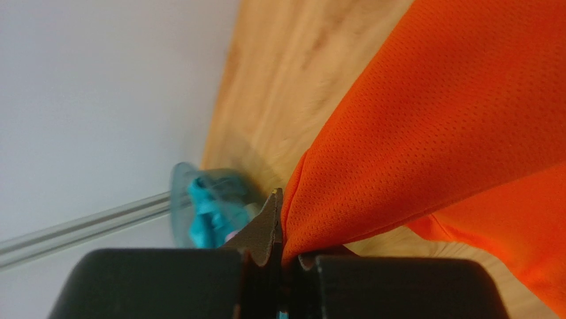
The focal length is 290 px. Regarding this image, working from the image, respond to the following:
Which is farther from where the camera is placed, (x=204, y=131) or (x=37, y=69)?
(x=204, y=131)

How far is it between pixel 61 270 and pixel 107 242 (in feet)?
0.235

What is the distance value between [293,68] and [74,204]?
0.393 m

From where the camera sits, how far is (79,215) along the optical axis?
18.06 inches

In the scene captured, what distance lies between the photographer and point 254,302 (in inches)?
1.79

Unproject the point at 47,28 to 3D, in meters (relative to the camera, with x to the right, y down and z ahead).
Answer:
(-0.213, -0.119, 0.253)

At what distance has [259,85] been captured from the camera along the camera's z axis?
34.9cm

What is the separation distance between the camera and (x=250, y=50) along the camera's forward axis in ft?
1.133

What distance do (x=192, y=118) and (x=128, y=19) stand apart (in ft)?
0.576

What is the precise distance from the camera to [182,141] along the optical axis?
0.470 meters

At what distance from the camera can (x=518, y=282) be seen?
0.189 meters

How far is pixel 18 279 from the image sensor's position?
0.421 meters

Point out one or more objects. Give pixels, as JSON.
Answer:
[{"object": "orange cloth", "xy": [425, 133]}]

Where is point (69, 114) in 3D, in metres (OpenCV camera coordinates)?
(-0.248, -0.054, 0.323)

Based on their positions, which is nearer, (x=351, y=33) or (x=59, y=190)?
(x=351, y=33)

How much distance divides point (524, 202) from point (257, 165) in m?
0.289

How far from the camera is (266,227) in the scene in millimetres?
95
